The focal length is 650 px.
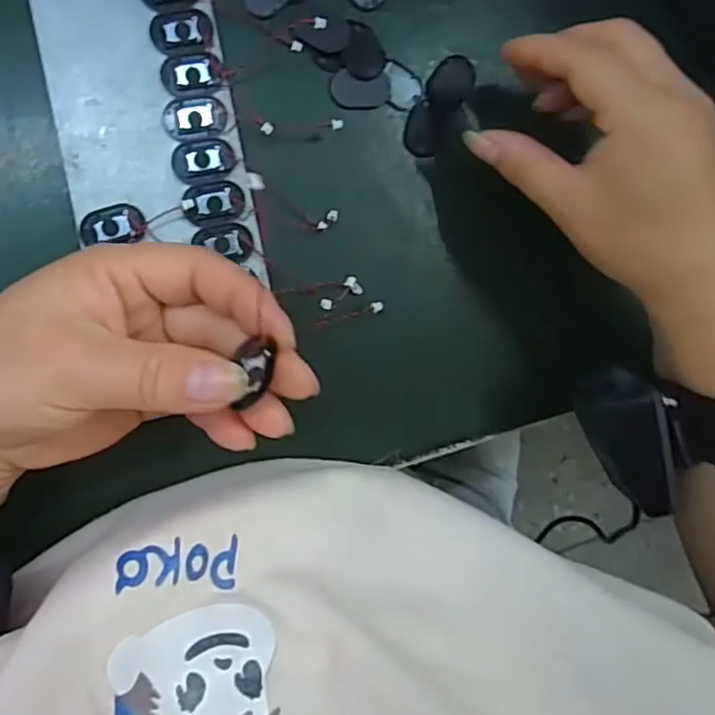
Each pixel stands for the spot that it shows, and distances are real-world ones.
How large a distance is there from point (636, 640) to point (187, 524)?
0.16 metres

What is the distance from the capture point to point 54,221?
10.53 inches

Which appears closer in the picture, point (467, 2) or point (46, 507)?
point (46, 507)

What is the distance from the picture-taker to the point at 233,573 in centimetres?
24.4

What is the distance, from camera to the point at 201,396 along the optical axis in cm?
19.9

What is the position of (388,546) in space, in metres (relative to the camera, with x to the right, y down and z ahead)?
(0.010, 0.070, 0.262)

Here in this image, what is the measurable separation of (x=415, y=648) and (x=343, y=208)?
0.18 metres

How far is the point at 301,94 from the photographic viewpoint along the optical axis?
29.3 cm

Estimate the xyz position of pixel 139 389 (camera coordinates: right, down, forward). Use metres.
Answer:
(-0.068, 0.009, 0.197)

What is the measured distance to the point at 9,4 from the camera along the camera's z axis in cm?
24.8

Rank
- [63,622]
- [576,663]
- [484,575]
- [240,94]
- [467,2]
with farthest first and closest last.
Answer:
[467,2] → [240,94] → [484,575] → [576,663] → [63,622]

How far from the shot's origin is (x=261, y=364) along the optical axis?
0.699 feet

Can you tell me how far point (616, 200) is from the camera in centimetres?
26.1

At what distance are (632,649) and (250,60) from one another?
27.2 centimetres

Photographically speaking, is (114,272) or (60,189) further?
(60,189)

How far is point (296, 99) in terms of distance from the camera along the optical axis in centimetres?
29.2

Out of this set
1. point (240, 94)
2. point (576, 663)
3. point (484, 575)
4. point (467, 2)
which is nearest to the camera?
point (576, 663)

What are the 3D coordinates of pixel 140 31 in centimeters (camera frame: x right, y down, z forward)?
(-9.7, -14.6, 26.3)

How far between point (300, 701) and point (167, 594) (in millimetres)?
54

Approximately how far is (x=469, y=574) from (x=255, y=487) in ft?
0.29

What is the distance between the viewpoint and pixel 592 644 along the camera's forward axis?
237mm

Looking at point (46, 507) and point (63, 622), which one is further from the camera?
point (46, 507)

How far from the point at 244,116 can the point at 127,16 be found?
0.07 metres
